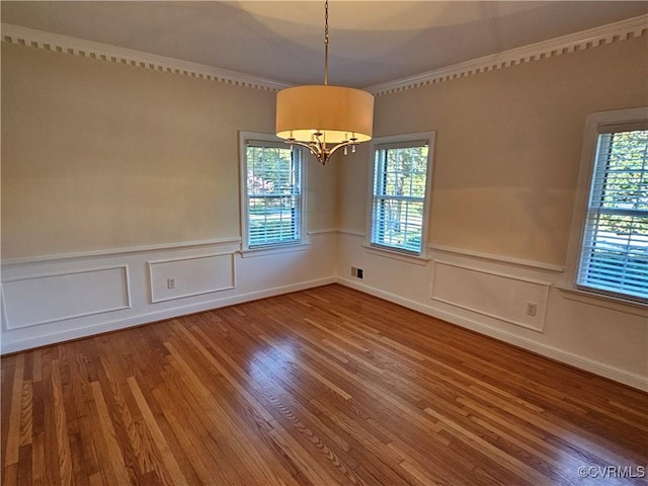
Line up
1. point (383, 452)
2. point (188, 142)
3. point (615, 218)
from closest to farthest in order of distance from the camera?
1. point (383, 452)
2. point (615, 218)
3. point (188, 142)

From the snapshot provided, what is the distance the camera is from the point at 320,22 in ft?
8.11

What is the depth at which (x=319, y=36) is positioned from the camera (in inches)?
106

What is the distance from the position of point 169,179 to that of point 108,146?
577 millimetres

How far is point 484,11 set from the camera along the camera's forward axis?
2295mm

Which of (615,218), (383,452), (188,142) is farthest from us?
(188,142)

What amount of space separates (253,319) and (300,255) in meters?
1.21

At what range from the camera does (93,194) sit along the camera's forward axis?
122 inches

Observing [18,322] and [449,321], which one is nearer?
[18,322]

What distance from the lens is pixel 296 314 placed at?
3.91 metres

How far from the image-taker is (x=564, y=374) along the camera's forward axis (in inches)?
109

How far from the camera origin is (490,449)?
1.97m

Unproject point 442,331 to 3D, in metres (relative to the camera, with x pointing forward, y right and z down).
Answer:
(3.51, 1.20, 0.90)

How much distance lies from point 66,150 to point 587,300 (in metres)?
4.45

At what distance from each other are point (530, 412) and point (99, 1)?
388 cm

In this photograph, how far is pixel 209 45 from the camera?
116 inches

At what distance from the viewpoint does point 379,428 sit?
2.12 metres

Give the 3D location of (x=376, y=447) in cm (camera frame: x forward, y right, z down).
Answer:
(197, 30, 116)

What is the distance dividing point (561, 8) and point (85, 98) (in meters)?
3.66

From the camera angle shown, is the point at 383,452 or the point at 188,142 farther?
the point at 188,142

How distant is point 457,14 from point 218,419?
10.1 feet

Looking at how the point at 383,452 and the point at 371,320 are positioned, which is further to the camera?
the point at 371,320

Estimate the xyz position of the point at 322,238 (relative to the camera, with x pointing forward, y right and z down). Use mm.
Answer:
(4832, -21, -63)
